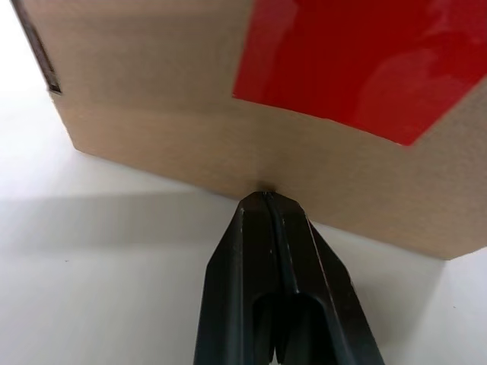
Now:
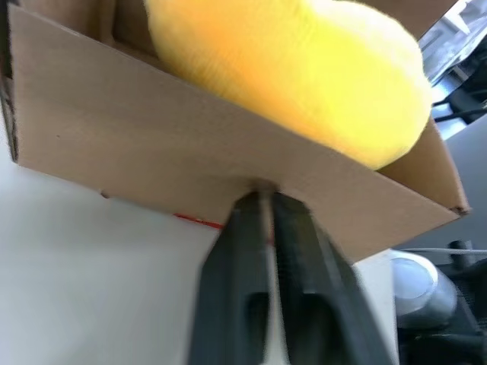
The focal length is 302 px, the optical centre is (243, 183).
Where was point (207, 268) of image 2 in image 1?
on the gripper
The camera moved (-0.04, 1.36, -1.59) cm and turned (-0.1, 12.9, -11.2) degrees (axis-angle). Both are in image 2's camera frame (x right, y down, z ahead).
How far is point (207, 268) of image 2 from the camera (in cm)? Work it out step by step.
Match in image 1: it moves with the camera, so can't triangulate
Depth by eye ≈ 6.7 cm
